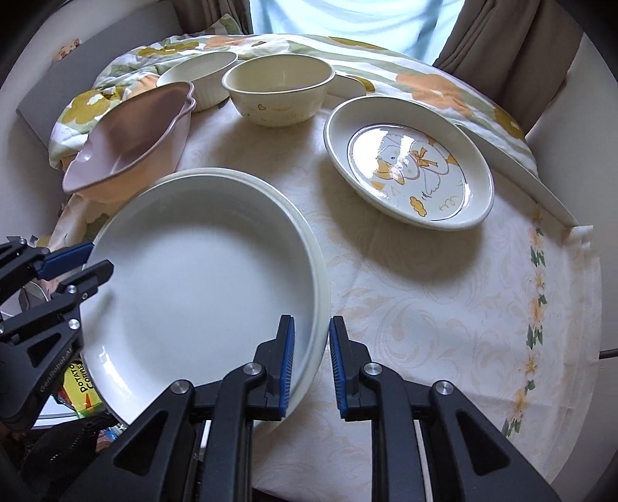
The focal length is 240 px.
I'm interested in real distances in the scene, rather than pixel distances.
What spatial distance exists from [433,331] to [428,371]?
1.14 inches

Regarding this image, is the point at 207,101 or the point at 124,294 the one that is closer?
the point at 124,294

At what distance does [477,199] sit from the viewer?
0.18m

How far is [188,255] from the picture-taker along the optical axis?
0.513ft

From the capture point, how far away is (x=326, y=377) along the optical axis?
135 millimetres

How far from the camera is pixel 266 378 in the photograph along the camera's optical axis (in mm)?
74

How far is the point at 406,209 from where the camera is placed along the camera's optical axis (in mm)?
181

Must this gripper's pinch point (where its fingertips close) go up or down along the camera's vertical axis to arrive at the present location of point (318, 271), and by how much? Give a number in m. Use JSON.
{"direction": "up", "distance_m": 0.032}

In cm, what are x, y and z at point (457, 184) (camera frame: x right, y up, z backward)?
(14.7, 7.8, -19.4)

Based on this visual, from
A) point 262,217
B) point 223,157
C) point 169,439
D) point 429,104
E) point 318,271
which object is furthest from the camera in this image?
point 429,104

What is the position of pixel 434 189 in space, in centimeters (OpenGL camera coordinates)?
(11.5, 6.8, -19.0)

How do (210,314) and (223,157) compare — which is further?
(223,157)

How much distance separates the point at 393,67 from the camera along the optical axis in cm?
57.6

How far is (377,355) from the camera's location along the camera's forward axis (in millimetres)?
140

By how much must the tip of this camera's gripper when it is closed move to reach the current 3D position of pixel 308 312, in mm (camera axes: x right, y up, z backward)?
(-2, 9, -3)

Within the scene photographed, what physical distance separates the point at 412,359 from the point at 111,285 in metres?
0.23

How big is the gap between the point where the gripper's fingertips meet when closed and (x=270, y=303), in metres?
0.03

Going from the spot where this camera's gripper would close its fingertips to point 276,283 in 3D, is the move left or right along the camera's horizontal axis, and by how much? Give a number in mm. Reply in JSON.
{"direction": "left", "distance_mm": 22}

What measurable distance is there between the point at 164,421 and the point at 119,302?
5.16 inches

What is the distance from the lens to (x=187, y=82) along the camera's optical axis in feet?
0.53

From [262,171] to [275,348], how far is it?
15.1 cm

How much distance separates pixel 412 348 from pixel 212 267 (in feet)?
0.49

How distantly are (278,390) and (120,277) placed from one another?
157mm

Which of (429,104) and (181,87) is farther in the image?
(429,104)

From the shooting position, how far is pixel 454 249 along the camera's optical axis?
17.1 centimetres

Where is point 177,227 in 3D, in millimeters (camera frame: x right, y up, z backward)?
(-102, 27, -161)

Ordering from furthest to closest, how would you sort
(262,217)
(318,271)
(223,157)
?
(223,157), (262,217), (318,271)
